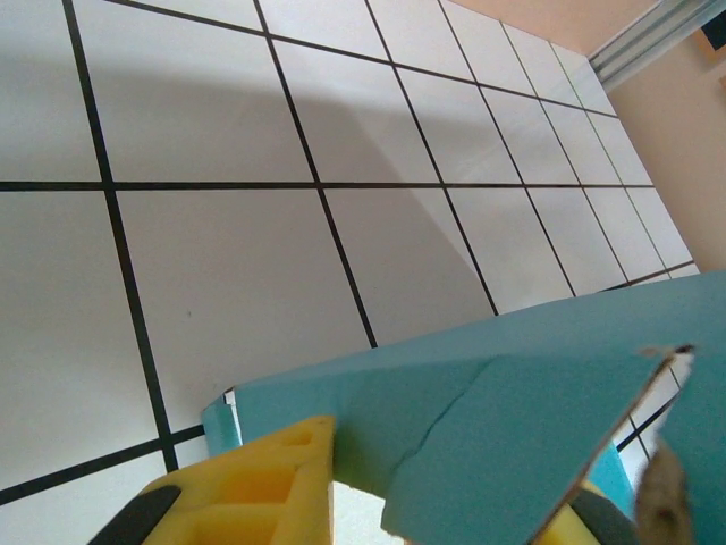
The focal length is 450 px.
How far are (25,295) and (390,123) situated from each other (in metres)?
0.223

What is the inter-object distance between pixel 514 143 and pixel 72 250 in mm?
338

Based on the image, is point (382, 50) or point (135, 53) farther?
point (382, 50)

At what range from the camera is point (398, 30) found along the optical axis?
0.343m

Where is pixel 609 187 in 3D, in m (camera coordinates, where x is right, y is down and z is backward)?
(0.258, -0.090, -0.462)

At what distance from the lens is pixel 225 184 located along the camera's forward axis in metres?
0.206

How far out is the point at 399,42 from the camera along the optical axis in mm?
337

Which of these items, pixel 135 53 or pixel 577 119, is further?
pixel 577 119

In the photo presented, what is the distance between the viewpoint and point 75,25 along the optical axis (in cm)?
19.3

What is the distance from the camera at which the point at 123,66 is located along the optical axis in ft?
0.653

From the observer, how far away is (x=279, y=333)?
19.3 cm

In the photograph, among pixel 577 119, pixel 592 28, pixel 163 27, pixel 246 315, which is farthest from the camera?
pixel 592 28

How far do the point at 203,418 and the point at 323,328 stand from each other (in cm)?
6.5

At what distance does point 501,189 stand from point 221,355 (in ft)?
0.823

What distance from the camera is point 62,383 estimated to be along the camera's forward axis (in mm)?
144

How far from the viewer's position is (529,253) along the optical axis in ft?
1.076

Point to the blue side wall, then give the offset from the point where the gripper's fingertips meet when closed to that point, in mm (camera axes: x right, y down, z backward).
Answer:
(454, 392), offset (12, -17, 28)

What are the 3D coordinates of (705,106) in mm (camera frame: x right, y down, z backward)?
(413, -202, -533)
